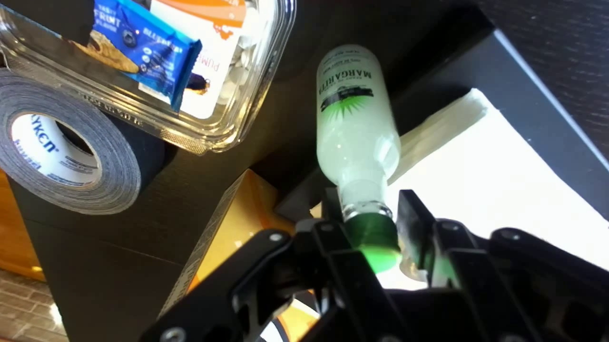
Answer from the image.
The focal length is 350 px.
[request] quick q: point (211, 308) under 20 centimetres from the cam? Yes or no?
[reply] Yes.
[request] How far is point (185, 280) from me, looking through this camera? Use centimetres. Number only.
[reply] 22.7
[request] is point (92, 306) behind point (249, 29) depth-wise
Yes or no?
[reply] Yes.
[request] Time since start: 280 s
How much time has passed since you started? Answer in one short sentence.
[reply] 280 seconds have passed since the start.
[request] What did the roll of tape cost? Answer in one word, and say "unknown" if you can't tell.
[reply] Unknown
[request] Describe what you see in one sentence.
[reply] A black gripper is at a bottle with a green cap, with a roll of dark tape, a clear plastic container of packaged snacks and some white paper or cloth around it on dark surfaces.
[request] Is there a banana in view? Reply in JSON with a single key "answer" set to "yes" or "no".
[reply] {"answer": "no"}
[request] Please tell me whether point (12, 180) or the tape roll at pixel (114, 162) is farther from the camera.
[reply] point (12, 180)
